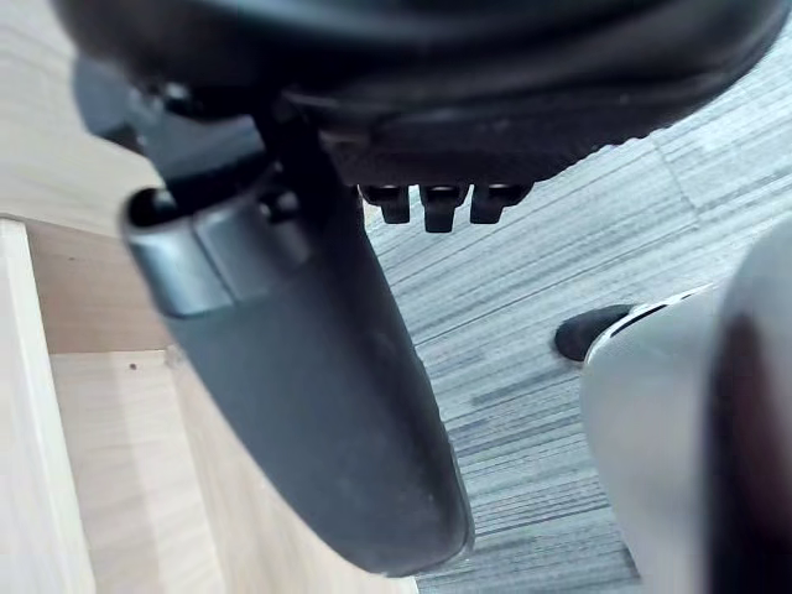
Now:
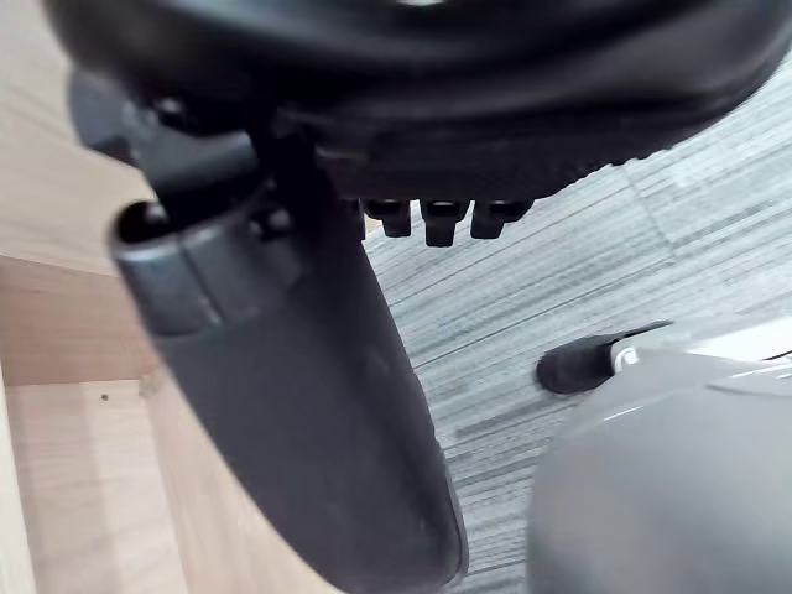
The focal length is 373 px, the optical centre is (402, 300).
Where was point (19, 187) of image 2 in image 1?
[51, 150]
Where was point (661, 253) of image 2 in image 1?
[686, 218]
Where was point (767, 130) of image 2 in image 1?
out of view
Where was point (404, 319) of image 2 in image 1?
[421, 290]
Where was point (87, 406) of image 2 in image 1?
[117, 375]
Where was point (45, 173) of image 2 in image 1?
[75, 136]
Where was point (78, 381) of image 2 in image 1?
[108, 350]
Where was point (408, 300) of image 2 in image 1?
[426, 270]
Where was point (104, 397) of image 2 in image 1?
[133, 367]
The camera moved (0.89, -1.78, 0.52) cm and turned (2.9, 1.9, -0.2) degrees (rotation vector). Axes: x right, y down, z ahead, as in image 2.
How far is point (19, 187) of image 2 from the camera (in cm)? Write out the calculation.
In image 1: (51, 150)
Lens distortion: small
Without the rotation = (51, 150) rotated by (-2.9, -1.9, 0.2) degrees = (35, 166)
Shift in y = 166 - 187 = -21 px
Pixels from centre = 166 - 300 = -134 px
Depth = (focal length × move down - pixels from centre × move ahead) / shift = (373 × (-1.78) - (-134) × 0.52) / (-21) = (-663.94 - (-69.68)) / (-21) = -594.26 / (-21) = 28.3 cm
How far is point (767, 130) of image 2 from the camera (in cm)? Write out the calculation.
In image 1: out of view, so can't triangulate
Depth ≈ 49.6 cm
